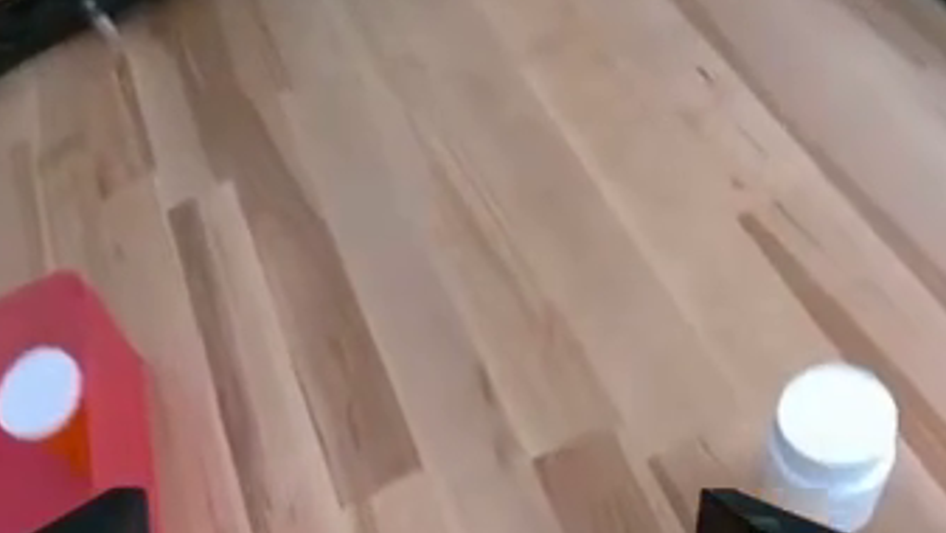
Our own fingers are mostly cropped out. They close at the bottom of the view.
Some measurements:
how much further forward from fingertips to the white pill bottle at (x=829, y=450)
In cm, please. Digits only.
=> 16.7
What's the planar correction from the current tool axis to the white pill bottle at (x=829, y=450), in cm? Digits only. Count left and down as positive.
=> (-14.3, 7.2)
